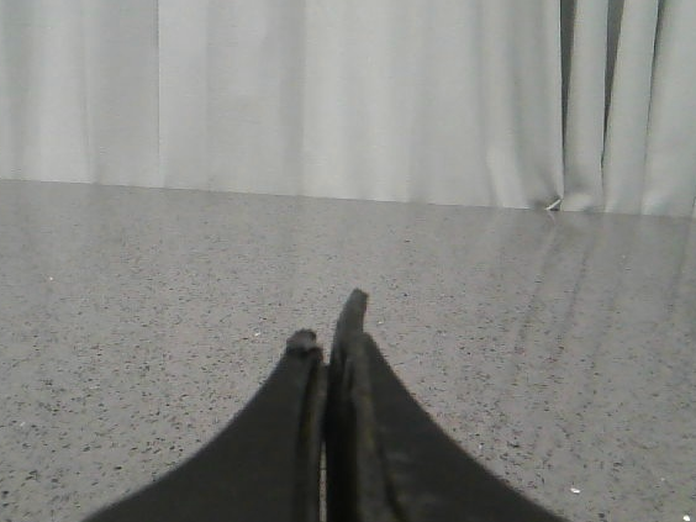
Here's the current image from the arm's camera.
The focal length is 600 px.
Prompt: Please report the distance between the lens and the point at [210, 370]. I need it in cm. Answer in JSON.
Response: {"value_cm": 35}

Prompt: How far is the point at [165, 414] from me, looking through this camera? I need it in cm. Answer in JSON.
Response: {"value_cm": 30}

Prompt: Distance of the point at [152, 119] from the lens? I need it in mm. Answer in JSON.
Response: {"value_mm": 748}

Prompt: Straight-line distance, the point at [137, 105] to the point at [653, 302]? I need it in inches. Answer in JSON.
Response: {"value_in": 24}

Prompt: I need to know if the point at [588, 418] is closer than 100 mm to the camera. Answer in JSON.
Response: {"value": false}

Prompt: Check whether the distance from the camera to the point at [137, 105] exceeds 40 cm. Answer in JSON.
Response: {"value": true}

